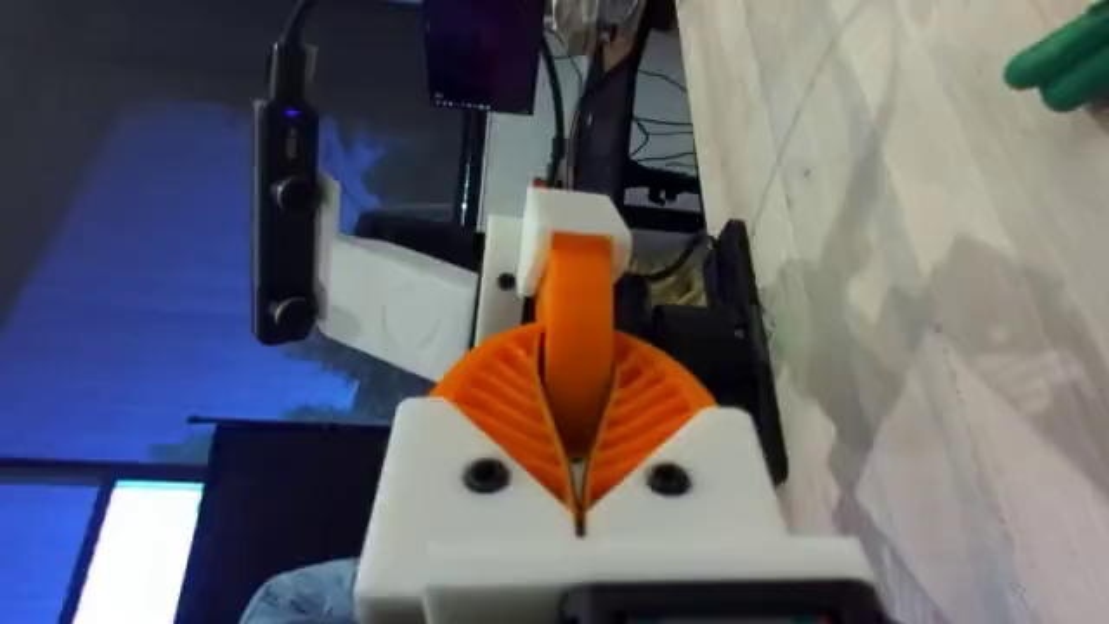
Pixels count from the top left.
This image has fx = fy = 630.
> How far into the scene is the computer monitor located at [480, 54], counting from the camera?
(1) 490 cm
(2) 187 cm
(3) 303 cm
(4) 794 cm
(2) 187 cm
